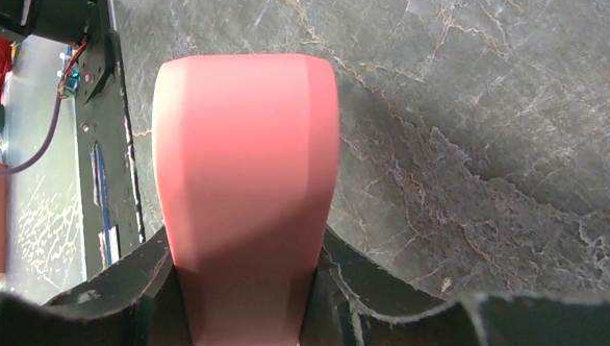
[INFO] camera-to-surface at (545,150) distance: 15.7 cm
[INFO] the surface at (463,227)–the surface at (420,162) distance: 3.1 cm
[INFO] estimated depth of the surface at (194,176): 7.0 cm
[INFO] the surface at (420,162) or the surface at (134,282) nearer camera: the surface at (134,282)
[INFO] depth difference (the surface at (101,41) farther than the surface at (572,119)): 29.6 cm
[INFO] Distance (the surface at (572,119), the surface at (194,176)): 13.3 cm
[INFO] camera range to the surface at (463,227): 17.4 cm
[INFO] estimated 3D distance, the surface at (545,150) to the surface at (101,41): 43.4 cm
